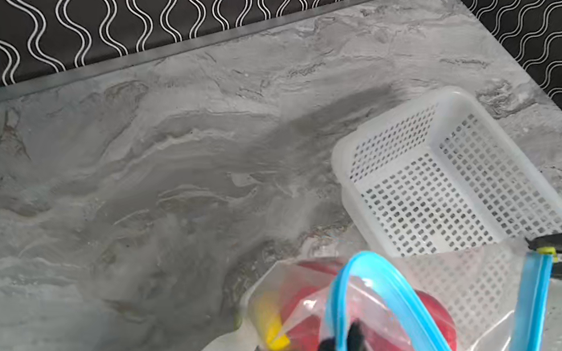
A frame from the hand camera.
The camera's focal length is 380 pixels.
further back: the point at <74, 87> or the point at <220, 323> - the point at <74, 87>
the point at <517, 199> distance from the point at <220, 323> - 426 mm
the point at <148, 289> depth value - 459 mm
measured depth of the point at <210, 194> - 517 mm
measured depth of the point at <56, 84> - 574 mm
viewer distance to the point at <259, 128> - 572 mm
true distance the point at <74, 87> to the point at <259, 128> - 244 mm
